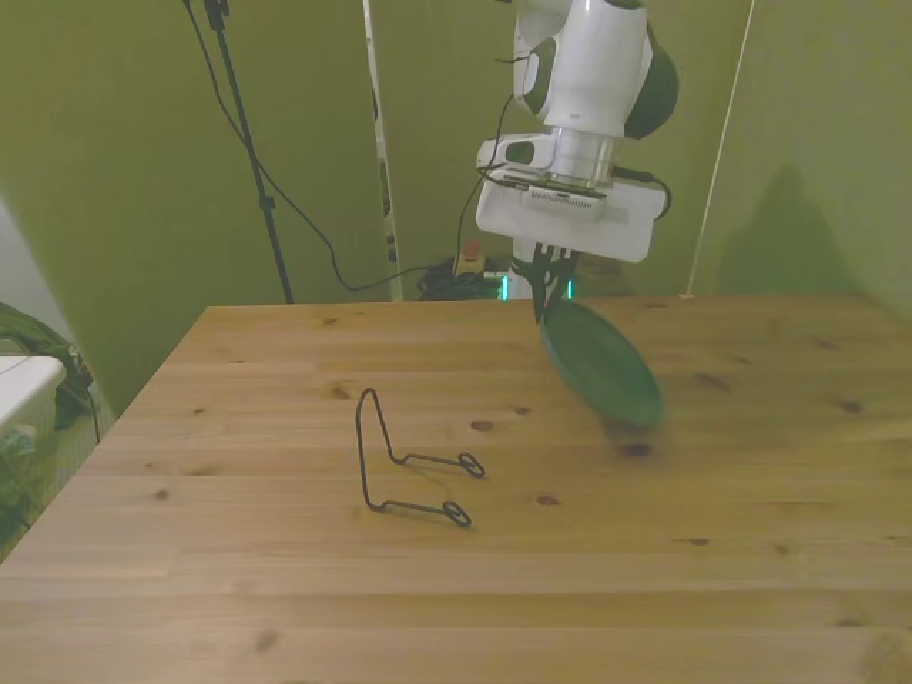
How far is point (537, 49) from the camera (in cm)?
61.0
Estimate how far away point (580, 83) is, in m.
0.54
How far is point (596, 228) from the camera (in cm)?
61.1
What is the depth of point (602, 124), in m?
0.56
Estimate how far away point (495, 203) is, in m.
0.63
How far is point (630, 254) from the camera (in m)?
0.61
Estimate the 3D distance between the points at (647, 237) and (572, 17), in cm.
23.3
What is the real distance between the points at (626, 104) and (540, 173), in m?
0.11
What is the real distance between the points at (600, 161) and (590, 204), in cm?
5.0
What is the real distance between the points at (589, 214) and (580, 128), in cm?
9.4
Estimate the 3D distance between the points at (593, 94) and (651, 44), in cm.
19.4
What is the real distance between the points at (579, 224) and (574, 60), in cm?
16.4
